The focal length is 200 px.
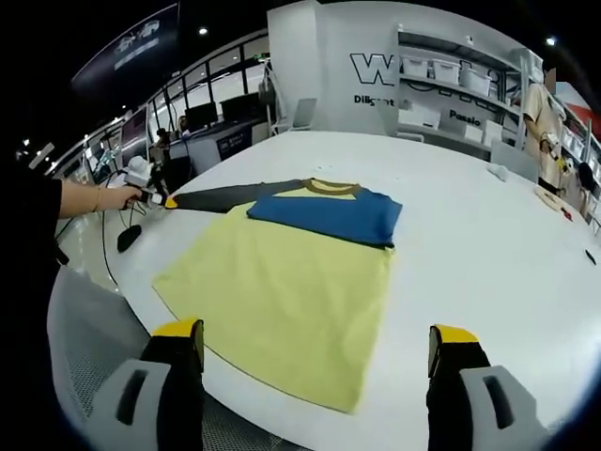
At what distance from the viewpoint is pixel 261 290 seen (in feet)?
0.843

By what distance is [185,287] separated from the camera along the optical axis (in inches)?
10.40

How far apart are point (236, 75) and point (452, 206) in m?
4.157

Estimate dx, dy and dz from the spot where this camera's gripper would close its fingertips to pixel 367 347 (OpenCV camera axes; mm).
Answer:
(51, 67, 58)

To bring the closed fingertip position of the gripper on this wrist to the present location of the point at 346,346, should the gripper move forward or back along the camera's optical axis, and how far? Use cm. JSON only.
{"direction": "forward", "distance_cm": 6.2}

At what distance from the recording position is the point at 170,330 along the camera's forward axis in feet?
0.250

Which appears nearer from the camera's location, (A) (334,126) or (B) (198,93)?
(A) (334,126)

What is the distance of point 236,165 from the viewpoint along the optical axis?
687mm

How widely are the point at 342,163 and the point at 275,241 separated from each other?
1.271ft

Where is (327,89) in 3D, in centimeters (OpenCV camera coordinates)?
(21.6, -194.0, 210.9)

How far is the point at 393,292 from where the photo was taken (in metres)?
0.239

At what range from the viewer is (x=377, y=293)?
239mm

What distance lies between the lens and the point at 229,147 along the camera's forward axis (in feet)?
6.602

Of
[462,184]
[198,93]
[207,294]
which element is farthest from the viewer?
[198,93]

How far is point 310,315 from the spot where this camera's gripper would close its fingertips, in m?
0.106

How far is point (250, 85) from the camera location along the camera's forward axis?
2759 mm

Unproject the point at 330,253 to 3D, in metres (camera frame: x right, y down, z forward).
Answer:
(0.029, 0.027, 0.302)

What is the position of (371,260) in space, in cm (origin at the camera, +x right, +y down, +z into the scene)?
(8.9, 3.7, 28.2)

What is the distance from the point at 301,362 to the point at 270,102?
274.2 centimetres

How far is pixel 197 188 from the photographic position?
56.6cm

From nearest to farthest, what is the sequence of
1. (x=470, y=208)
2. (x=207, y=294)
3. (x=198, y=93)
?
(x=207, y=294) → (x=470, y=208) → (x=198, y=93)

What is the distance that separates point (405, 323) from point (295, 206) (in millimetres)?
299

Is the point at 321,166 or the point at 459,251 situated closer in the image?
the point at 459,251

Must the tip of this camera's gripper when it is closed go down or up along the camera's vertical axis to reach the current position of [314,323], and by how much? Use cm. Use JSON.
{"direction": "down", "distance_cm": 4.7}

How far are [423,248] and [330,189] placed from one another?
0.250m

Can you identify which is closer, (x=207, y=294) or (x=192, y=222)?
(x=207, y=294)

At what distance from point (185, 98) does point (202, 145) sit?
3146 millimetres
